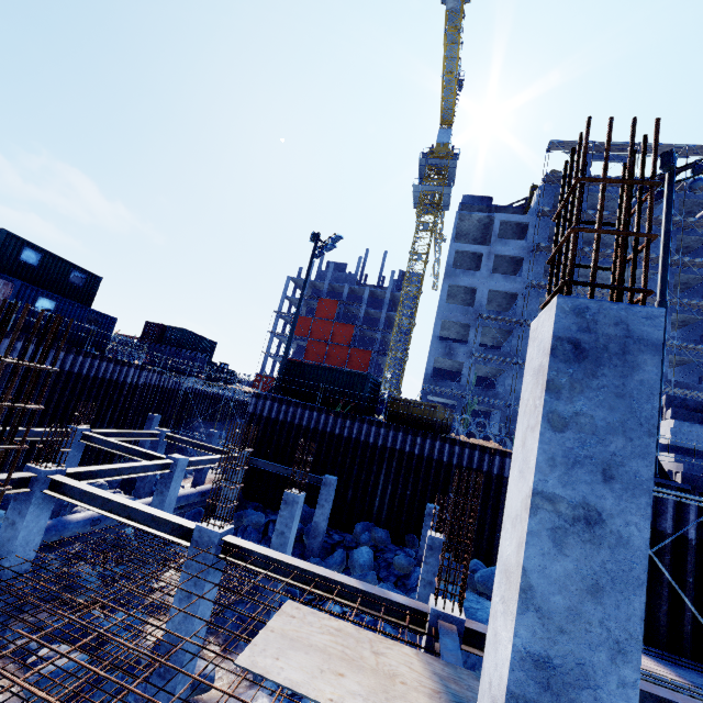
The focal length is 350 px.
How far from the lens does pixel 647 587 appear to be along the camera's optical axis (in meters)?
9.34

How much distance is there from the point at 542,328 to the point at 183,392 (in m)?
35.6

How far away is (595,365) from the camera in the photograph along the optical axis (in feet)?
7.12

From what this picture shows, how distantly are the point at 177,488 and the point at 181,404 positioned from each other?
21.8m

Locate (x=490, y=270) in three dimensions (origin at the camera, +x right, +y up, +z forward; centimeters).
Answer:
(1442, 838, 3647)

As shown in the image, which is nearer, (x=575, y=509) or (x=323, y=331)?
(x=575, y=509)

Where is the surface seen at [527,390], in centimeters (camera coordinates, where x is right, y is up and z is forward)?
(130, -29, 260)

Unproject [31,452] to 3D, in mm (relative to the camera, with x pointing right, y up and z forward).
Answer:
(-15870, -4982, 17422)

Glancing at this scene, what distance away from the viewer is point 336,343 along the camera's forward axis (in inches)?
2419

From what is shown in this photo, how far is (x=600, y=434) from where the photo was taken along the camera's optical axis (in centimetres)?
208

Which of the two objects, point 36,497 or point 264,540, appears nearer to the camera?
point 36,497

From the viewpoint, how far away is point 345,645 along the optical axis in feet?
16.0

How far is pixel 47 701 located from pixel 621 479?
5231 mm

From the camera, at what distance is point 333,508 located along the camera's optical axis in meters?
19.1

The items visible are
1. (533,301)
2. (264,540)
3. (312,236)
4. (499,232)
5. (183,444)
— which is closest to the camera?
(264,540)

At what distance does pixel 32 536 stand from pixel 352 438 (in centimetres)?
1352

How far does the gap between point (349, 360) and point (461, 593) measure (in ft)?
177

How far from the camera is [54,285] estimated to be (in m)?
21.6

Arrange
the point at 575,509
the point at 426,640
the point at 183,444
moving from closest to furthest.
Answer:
1. the point at 575,509
2. the point at 426,640
3. the point at 183,444

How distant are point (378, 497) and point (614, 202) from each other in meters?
40.3

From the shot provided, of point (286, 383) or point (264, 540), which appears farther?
point (286, 383)

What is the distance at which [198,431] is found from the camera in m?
34.8

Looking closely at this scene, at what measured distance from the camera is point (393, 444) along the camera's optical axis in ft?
63.1
